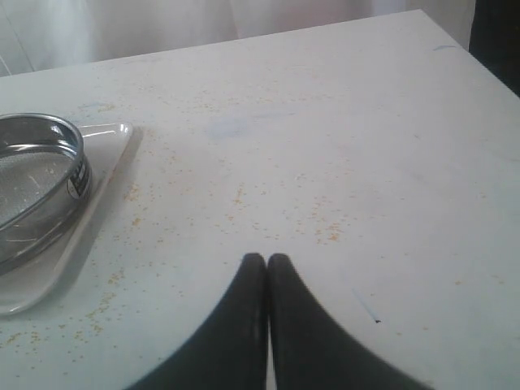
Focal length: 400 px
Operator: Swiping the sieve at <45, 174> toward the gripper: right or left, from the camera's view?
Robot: right
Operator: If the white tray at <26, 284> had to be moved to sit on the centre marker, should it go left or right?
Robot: right
